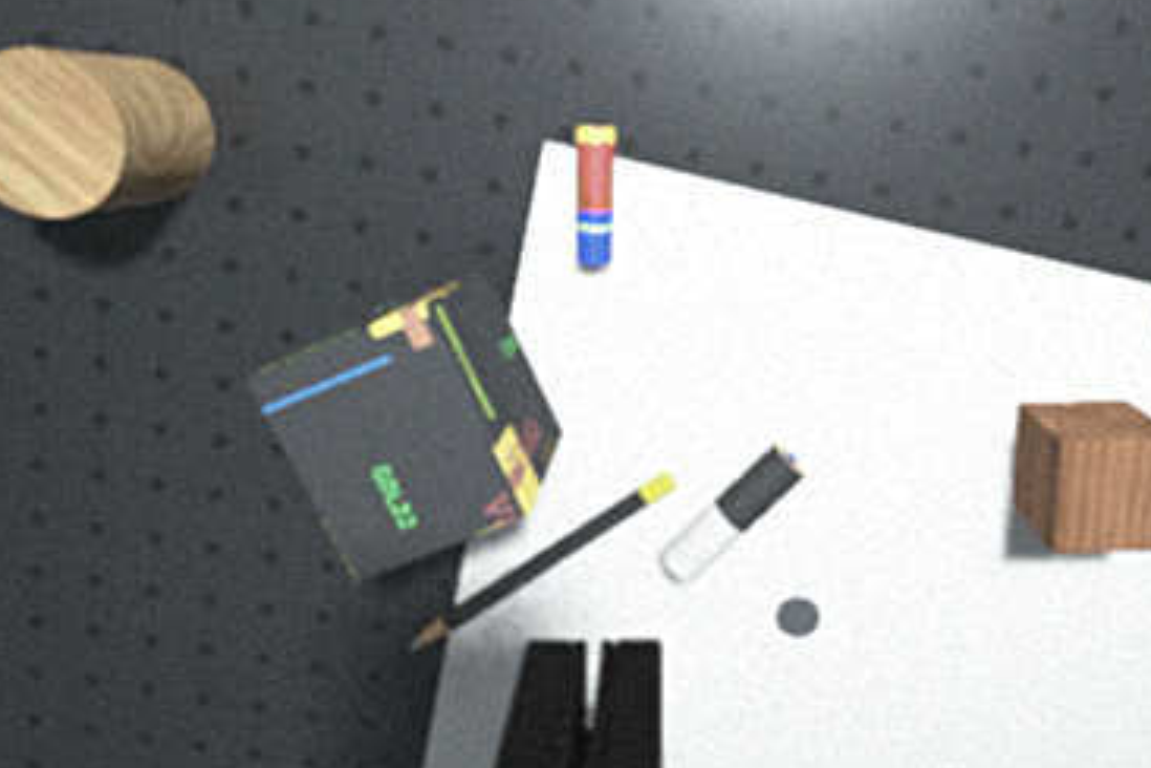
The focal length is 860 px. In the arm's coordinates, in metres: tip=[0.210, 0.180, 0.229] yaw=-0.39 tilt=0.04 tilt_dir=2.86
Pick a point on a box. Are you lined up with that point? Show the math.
Box: at (413, 423)
Going straight down, the gripper lands at: (659, 320)
Gap right in the picture ~ -0.074 m
Gap up in the picture ~ -0.016 m
Picture right, in the arm's axes = (cos(yaw), sin(yaw)) = (cos(-0.39), sin(-0.39)) = (0.925, -0.380)
Picture up, in the arm's axes = (-sin(yaw), cos(yaw)) = (0.380, 0.925)
Move = gap right * picture right + gap up * picture up = -0.074 * (0.925, -0.380) + (-0.016) * (0.380, 0.925) = (-0.075, 0.013) m
Target = tip + move = (0.210, 0.180) + (-0.075, 0.013) = (0.135, 0.193) m
Length of the move = sqrt((-0.075)**2 + 0.013**2) = 0.076 m
Lined up (within 0.02 m)? 0.076 >= 0.02, so no
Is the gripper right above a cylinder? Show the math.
Cylinder: at (83, 130)
Going straight down, the gripper lands at: (659, 320)
Gap right in the picture ~ -0.181 m
Gap up in the picture ~ 0.073 m
Picture right, in the arm's axes = (cos(yaw), sin(yaw)) = (cos(-0.39), sin(-0.39)) = (0.925, -0.380)
Picture up, in the arm's axes = (-sin(yaw), cos(yaw)) = (0.380, 0.925)
Move = gap right * picture right + gap up * picture up = -0.181 * (0.925, -0.380) + 0.073 * (0.380, 0.925) = (-0.140, 0.136) m
Target = tip + move = (0.210, 0.180) + (-0.140, 0.136) = (0.070, 0.316) m
Length of the move = sqrt((-0.140)**2 + 0.136**2) = 0.195 m
Lined up (within 0.02 m)? 0.195 >= 0.02, so no
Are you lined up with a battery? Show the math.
Battery: at (595, 193)
Going straight down, the gripper lands at: (659, 320)
Gap right in the picture ~ -0.023 m
Gap up in the picture ~ 0.050 m
Picture right, in the arm's axes = (cos(yaw), sin(yaw)) = (cos(-0.39), sin(-0.39)) = (0.925, -0.380)
Picture up, in the arm's axes = (-sin(yaw), cos(yaw)) = (0.380, 0.925)
Move = gap right * picture right + gap up * picture up = -0.023 * (0.925, -0.380) + 0.050 * (0.380, 0.925) = (-0.002, 0.055) m
Target = tip + move = (0.210, 0.180) + (-0.002, 0.055) = (0.208, 0.235) m
Length of the move = sqrt((-0.002)**2 + 0.055**2) = 0.055 m
Lined up (within 0.02 m)? 0.055 >= 0.02, so no
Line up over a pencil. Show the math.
Pencil: at (551, 555)
Going straight down, the gripper lands at: (659, 320)
Gap right in the picture ~ -0.043 m
Gap up in the picture ~ -0.097 m
Picture right, in the arm's axes = (cos(yaw), sin(yaw)) = (cos(-0.39), sin(-0.39)) = (0.925, -0.380)
Picture up, in the arm's axes = (-sin(yaw), cos(yaw)) = (0.380, 0.925)
Move = gap right * picture right + gap up * picture up = -0.043 * (0.925, -0.380) + (-0.097) * (0.380, 0.925) = (-0.077, -0.073) m
Target = tip + move = (0.210, 0.180) + (-0.077, -0.073) = (0.133, 0.107) m
Length of the move = sqrt((-0.077)**2 + (-0.073)**2) = 0.106 m
Lined up before moving (within 0.02 m)? 0.106 >= 0.02, so no
